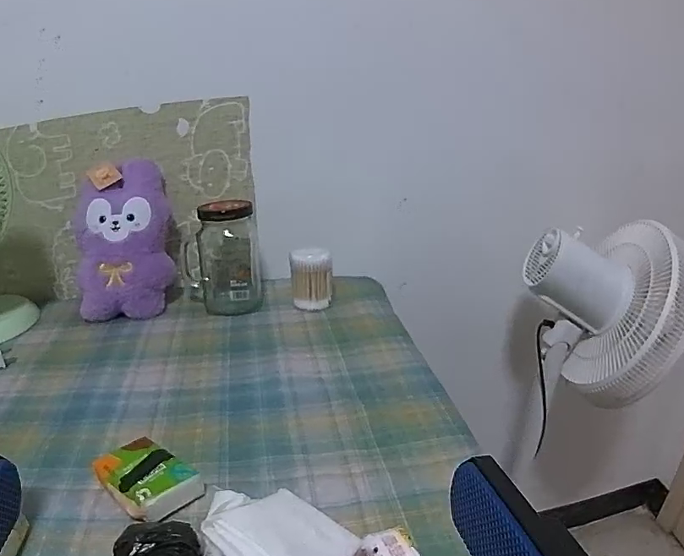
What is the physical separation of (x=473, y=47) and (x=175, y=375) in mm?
635

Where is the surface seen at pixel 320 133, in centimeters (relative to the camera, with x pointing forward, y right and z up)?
(73.3, -2.7, 20.8)

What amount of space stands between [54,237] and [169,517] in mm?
543

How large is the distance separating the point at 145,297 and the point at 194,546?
446 mm

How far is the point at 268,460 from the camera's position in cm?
39.1

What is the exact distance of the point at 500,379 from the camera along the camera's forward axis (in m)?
0.93

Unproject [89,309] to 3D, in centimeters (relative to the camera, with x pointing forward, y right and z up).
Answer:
(63.7, -33.5, -4.0)

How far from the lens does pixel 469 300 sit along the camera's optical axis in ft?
2.83

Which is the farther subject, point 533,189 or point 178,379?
point 533,189

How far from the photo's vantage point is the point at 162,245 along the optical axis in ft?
2.19

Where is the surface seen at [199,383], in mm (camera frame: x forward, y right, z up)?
(501, -141, -106)

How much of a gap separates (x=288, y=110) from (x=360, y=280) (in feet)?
0.89

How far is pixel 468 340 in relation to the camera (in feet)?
2.90

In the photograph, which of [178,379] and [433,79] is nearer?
[178,379]

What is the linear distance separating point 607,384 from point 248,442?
512 mm

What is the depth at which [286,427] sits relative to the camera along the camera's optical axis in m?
0.43

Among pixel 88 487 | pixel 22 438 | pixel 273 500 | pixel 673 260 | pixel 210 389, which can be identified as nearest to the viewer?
pixel 273 500

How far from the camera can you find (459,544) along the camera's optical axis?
12.06 inches

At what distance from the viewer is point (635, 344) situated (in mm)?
625

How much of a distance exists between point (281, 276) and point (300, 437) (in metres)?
0.40

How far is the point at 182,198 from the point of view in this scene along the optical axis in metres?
0.72

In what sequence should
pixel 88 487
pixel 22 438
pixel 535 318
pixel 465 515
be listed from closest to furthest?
1. pixel 465 515
2. pixel 88 487
3. pixel 22 438
4. pixel 535 318

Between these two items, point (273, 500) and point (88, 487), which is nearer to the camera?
point (273, 500)
